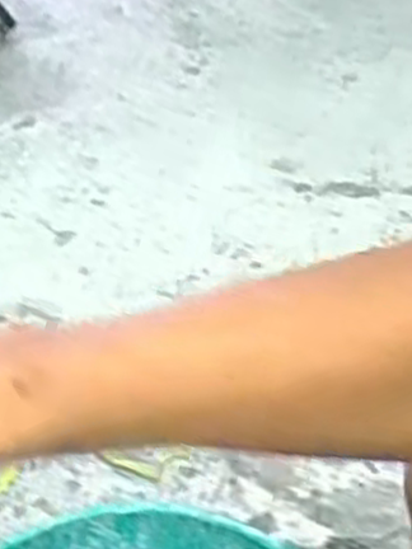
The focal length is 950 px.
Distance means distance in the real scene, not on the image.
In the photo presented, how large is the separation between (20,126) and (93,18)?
0.481 meters

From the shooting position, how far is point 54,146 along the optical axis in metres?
1.640

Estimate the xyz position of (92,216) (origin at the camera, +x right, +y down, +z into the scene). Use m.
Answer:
(-0.172, -0.087, 1.433)

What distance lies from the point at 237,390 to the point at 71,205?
1181 millimetres

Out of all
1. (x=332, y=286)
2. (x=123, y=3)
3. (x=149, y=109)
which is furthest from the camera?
(x=123, y=3)

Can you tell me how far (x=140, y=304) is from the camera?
129.1 centimetres

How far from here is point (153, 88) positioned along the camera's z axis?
182.1 centimetres

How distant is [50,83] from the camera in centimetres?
185.4

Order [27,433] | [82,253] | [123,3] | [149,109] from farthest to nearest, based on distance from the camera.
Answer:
[123,3] > [149,109] > [82,253] > [27,433]

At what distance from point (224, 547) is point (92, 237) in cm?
80.9

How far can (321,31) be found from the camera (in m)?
2.048

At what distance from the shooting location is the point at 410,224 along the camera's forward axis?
140.1 cm

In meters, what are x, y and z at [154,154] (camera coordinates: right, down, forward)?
(-0.087, -0.202, 1.607)

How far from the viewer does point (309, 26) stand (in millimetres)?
2094

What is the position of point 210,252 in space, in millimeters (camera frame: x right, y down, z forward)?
(6, -32, 1369)

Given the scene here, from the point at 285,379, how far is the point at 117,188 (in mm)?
1222

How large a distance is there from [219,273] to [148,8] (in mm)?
1051

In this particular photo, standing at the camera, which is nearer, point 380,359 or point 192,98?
point 380,359

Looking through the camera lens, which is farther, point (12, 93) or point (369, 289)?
point (12, 93)

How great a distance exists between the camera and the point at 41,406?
310 millimetres

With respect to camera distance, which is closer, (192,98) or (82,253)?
(82,253)

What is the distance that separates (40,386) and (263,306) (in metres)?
0.084

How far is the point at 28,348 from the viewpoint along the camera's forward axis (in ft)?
1.064
